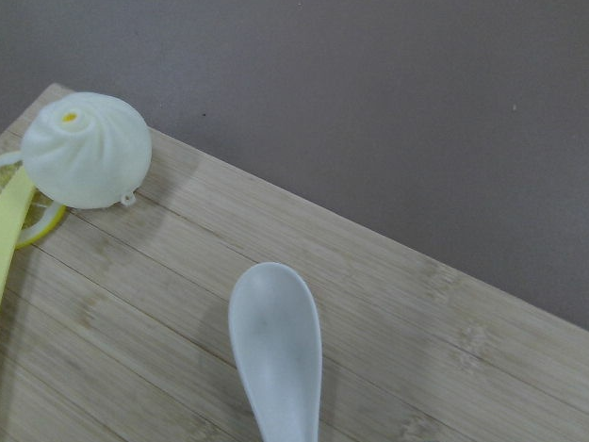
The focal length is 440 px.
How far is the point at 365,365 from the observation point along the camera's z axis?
18.4cm

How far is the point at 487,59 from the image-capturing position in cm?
27.9

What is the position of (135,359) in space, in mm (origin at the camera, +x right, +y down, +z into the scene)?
(-69, 60, 189)

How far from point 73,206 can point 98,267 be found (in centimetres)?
3.2

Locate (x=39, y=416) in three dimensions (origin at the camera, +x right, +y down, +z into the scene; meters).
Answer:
(-0.105, 0.080, 0.179)

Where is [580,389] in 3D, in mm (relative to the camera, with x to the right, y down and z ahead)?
(117, 69, 176)

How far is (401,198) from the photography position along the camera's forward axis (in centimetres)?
23.4

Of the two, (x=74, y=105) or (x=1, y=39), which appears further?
(x=1, y=39)

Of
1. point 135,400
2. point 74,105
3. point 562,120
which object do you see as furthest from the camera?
point 562,120

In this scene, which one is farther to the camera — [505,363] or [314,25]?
[314,25]

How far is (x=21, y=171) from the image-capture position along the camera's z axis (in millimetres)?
225

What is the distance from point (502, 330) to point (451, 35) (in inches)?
7.80

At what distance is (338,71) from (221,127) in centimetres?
8.3

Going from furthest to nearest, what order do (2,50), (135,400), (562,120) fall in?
(2,50) > (562,120) > (135,400)

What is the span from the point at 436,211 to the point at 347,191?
1.89 inches

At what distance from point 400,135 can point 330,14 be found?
11.1cm

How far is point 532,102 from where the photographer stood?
0.857 feet

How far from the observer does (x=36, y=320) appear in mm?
197

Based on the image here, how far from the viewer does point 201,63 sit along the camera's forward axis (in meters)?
0.29

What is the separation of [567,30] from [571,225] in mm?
149

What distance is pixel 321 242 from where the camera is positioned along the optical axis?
0.21m

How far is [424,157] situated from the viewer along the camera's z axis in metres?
0.25

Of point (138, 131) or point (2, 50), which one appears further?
point (2, 50)
